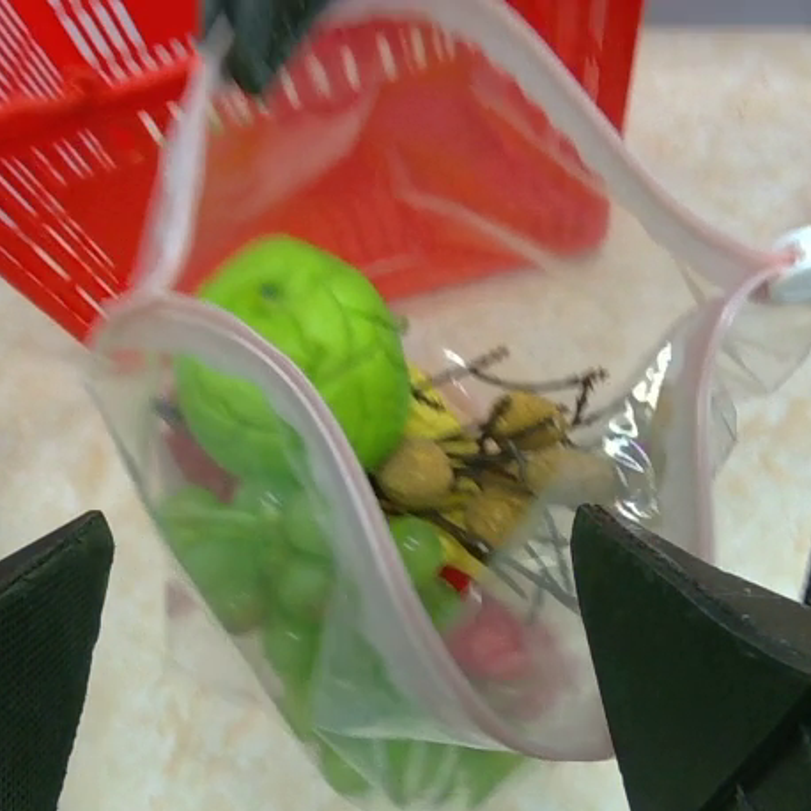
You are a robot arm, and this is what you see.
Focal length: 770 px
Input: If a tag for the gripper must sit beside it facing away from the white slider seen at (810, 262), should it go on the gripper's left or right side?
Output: left
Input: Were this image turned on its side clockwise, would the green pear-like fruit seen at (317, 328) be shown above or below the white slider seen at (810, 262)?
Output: above
